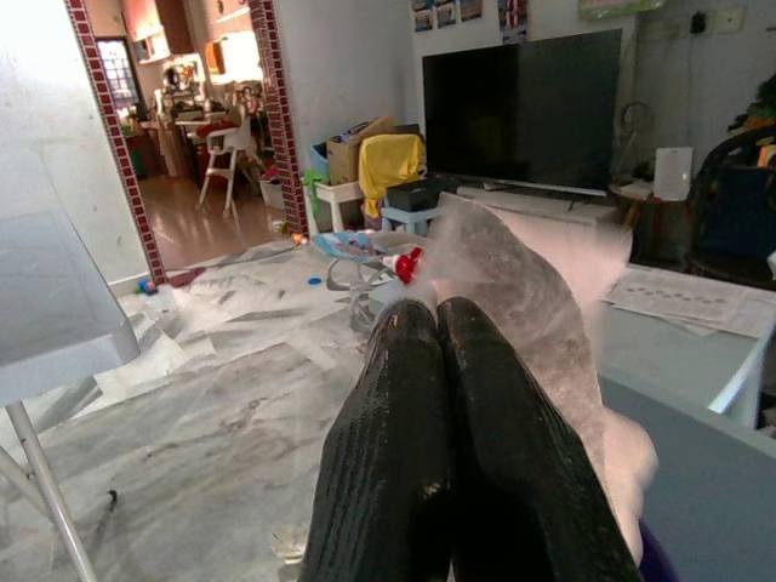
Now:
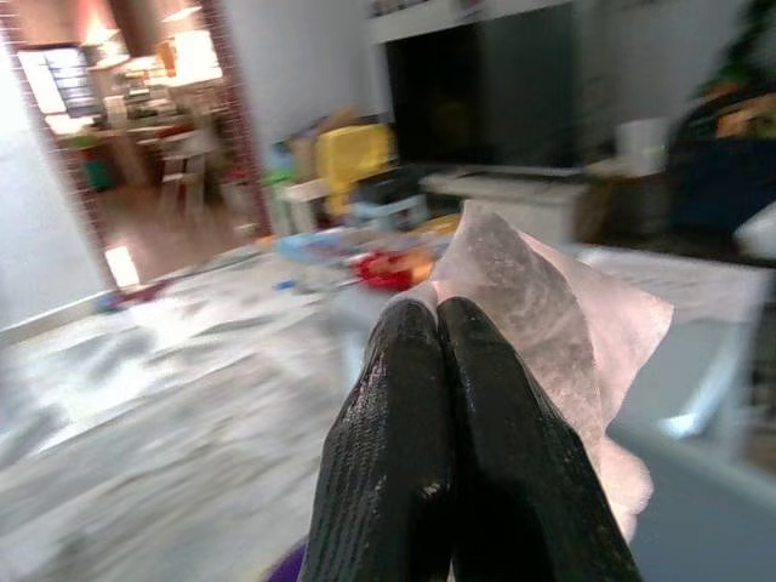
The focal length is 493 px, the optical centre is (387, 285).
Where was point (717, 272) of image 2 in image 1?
[738, 292]
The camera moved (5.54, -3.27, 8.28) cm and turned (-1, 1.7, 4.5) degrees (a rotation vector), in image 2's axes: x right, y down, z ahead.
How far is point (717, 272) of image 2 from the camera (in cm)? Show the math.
Match in image 1: (738, 292)
Lens distortion: small
Without the rotation = (738, 292) rotated by (1, -1.7, -4.5) degrees = (716, 257)
Disparity in y = 257 - 272 = -15 px
Pixels from centre = 257 - 285 = -28 px
Depth = (focal length × move down - pixels from centre × move ahead) / disparity = (493 × (-3.27) - (-28) × 8.28) / (-15) = (-1612.11 - (-231.84)) / (-15) = -1380.27 / (-15) = 92.0 cm
